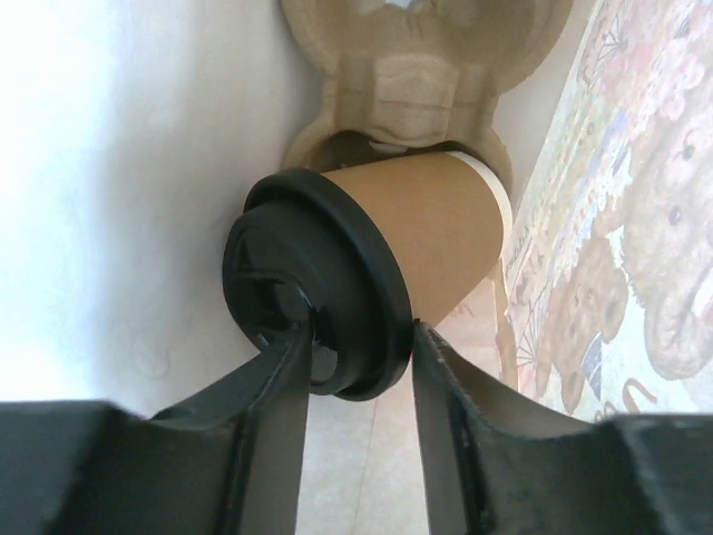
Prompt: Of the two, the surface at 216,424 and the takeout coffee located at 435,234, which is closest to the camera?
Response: the surface at 216,424

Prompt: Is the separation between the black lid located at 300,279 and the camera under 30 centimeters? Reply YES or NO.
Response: YES

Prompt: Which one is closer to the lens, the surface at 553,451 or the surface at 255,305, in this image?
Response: the surface at 553,451

